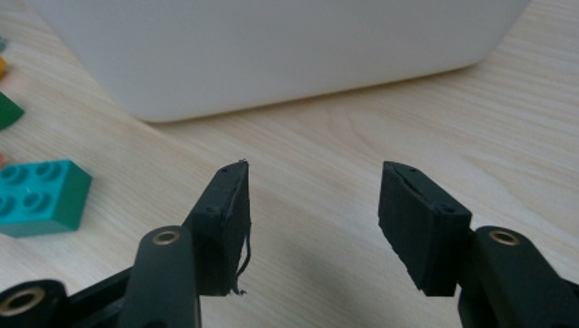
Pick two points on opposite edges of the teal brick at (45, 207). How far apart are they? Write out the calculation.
Physical span ≈ 3.5 cm
Opposite edges: (45, 161), (45, 234)
Span in the image = 234 − 161 = 73 px
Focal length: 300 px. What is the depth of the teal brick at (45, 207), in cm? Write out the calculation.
Depth = focal length × physical span ÷ span in the image = 300 × 3.5 ÷ 73 = 14.4 cm
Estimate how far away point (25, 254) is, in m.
0.14
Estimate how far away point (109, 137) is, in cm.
17.8
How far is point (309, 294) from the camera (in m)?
0.13
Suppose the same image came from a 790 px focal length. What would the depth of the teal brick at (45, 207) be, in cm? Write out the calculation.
Depth = focal length × physical span ÷ span in the image = 790 × 3.5 ÷ 73 = 37.9 cm
